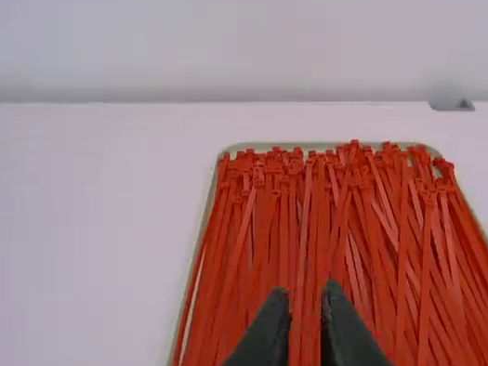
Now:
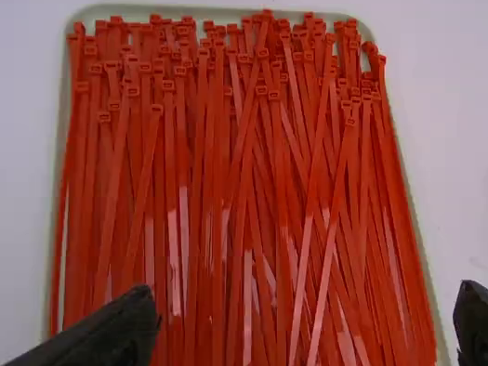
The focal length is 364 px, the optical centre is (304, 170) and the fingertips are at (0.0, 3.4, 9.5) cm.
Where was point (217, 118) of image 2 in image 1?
[320, 201]
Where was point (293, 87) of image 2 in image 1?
[379, 184]
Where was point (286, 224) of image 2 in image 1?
[381, 275]
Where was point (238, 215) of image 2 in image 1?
[337, 266]
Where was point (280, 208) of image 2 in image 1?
[374, 261]
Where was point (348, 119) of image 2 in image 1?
[428, 200]
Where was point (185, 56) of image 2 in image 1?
[296, 166]
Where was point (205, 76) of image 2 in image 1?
[311, 176]
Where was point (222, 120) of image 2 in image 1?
[323, 203]
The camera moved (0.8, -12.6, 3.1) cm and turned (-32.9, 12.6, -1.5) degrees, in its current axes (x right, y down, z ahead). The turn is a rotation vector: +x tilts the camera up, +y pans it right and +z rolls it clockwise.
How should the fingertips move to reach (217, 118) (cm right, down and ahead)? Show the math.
Same point in image 1: (320, 201)
Lens distortion: small
With the camera's turn undone = (320, 201) rotated by (32.9, -12.6, 1.5) degrees = (236, -27)
Shift in y = -27 - 118 = -145 px
Pixels from centre = -27 - 170 = -197 px
Depth = (focal length * move down - pixels from centre * move ahead) / shift = (364 * (-12.6) - (-197) * 3.1) / (-145) = (-4586.4 - (-610.7)) / (-145) = -3975.7 / (-145) = 27.4 cm
Right of the camera = (x - centre x) * depth / focal length = (217 - 304) * 27.4 / 364 = -6.5 cm
Down from the camera = (y - centre y) * depth / focal length = (118 - 170) * 27.4 / 364 = -3.9 cm
From the fingertips = (right, down, depth) - fingertips = (-6.5, -3.9, 27.4) - (0.0, 3.4, 9.5) = (-6.5, -7.3, 17.9) cm
Is that point where the fingertips would close? no
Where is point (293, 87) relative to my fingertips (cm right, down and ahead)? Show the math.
Same point in image 1: (379, 184)
Lens distortion: small
With the camera's turn undone = (379, 184) rotated by (32.9, -12.6, 1.5) degrees = (304, -43)
Shift in y = -43 - 87 = -130 px
Pixels from centre = -43 - 170 = -213 px
Depth = (focal length * move down - pixels from centre * move ahead) / shift = (364 * (-12.6) - (-213) * 3.1) / (-130) = (-4586.4 - (-660.3)) / (-130) = -3926.1 / (-130) = 30.2 cm
Right of the camera = (x - centre x) * depth / focal length = (293 - 304) * 30.2 / 364 = -0.9 cm
Down from the camera = (y - centre y) * depth / focal length = (87 - 170) * 30.2 / 364 = -6.9 cm
From the fingertips = (right, down, depth) - fingertips = (-0.9, -6.9, 30.2) - (0.0, 3.4, 9.5) = (-0.9, -10.3, 20.7) cm
Is that point where the fingertips would close? no
